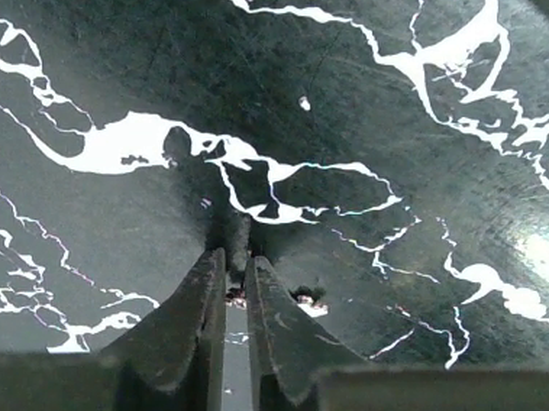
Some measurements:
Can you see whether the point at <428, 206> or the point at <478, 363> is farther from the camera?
the point at <478, 363>
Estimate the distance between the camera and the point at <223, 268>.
5.8 in
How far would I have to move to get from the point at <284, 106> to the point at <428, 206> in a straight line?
1.7 in
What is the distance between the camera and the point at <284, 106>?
5.1 in
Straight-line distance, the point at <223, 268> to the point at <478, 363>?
3.2 in
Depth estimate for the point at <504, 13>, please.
4.7 in
